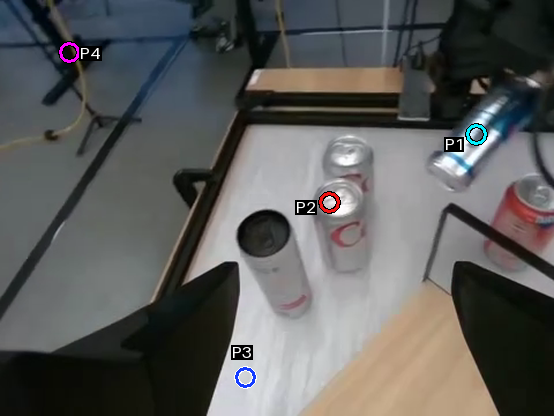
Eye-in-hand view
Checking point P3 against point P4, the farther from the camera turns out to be point P4.
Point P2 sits 0.41 m from the camera.
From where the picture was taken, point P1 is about 0.36 m away.
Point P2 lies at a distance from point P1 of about 0.17 m.
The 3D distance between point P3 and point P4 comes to 2.60 m.
